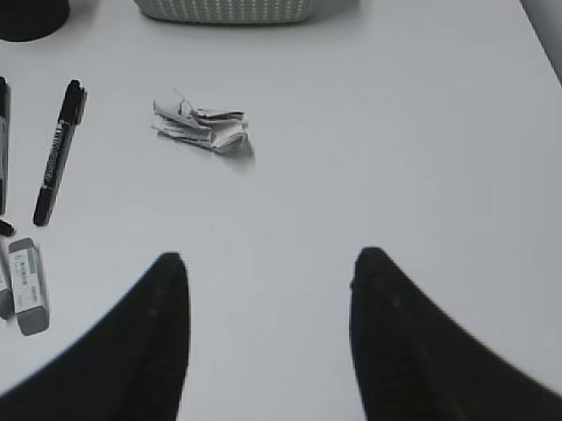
depth order point 105,91 vs point 342,390 - farther: Point 105,91.
closer: point 239,49 or point 360,320: Point 360,320.
point 194,44 distance from point 63,125: 13.2 cm.
point 194,44 observed depth: 48.2 cm.
camera depth of point 292,95: 44.7 cm.
3D distance between point 105,91 and point 360,320: 38.8 cm.
point 342,390 ↔ point 292,95 distance: 22.9 cm.
